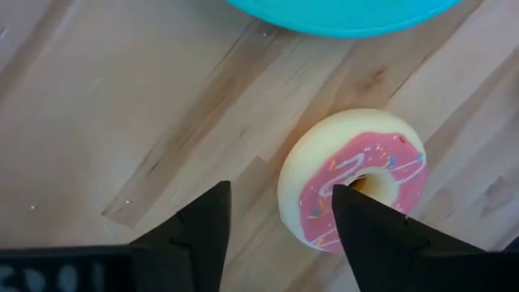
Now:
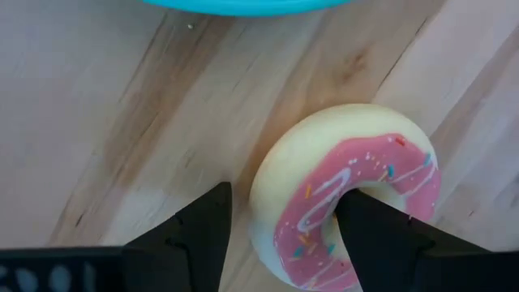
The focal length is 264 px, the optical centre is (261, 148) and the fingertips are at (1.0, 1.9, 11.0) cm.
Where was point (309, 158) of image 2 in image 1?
[334, 143]
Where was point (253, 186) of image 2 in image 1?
[288, 157]
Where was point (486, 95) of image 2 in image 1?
[472, 115]
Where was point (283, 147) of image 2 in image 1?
[314, 133]
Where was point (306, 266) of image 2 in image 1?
[319, 225]
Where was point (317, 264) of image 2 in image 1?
[327, 225]
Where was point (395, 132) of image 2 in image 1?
[399, 132]
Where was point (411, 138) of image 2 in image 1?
[410, 139]
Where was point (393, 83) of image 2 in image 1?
[401, 96]
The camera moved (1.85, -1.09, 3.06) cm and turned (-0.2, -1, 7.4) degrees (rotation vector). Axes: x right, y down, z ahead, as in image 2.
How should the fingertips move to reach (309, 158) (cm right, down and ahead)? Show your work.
In image 1: (334, 143)
Lens distortion: small
With the camera's turn undone = (334, 143) rotated by (0.2, 1, -7.4) degrees = (338, 132)
Disparity in x = 338 - 309 = 29 px
Pixels from centre = 338 - 261 = 77 px
Depth = (focal length * move right - pixels from centre * move ahead) / disparity = (264 * 1.85 - 77 * 3.06) / 29 = (488.4 - 235.62) / 29 = 252.78 / 29 = 8.7 cm
Right of the camera = (x - centre x) * depth / focal length = (309 - 261) * 8.7 / 264 = 1.6 cm
Down from the camera = (y - centre y) * depth / focal length = (158 - 148) * 8.7 / 264 = 0.3 cm
From the fingertips = (right, down, depth) - fingertips = (1.6, 0.3, 8.7) - (1.0, 1.9, 11.0) = (0.6, -1.6, -2.3) cm
Between the fingers? no
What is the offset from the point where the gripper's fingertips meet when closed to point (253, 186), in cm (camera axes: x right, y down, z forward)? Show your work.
In image 1: (288, 157)
Lens distortion: small
With the camera's turn undone = (288, 157) rotated by (0.2, 1, -7.4) degrees = (294, 152)
Disparity in x = 294 - 253 = 41 px
Pixels from centre = 294 - 261 = 33 px
Depth = (focal length * move right - pixels from centre * move ahead) / disparity = (264 * 1.85 - 33 * 3.06) / 41 = (488.4 - 100.98) / 41 = 387.42 / 41 = 9.4 cm
Right of the camera = (x - centre x) * depth / focal length = (253 - 261) * 9.4 / 264 = -0.3 cm
Down from the camera = (y - centre y) * depth / focal length = (186 - 148) * 9.4 / 264 = 1.4 cm
From the fingertips = (right, down, depth) - fingertips = (-0.3, 1.4, 9.4) - (1.0, 1.9, 11.0) = (-1.3, -0.5, -1.6) cm
Between the fingers? maybe
